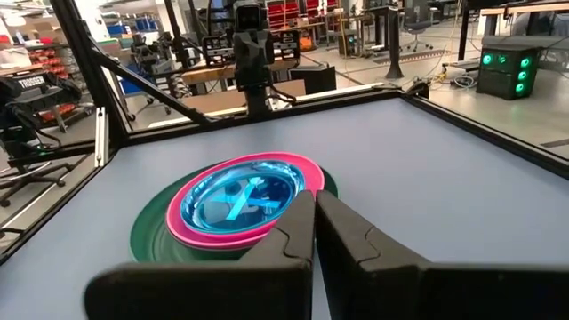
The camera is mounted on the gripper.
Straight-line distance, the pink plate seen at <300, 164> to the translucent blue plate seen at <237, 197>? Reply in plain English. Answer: I'd say 9.3 cm.
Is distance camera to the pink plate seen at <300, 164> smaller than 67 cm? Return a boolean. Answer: True
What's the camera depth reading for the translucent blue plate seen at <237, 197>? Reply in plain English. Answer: 37.1 cm, roughly.
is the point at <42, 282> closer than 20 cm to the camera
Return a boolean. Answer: False
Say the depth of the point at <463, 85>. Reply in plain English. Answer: Looks like 334.2 cm.
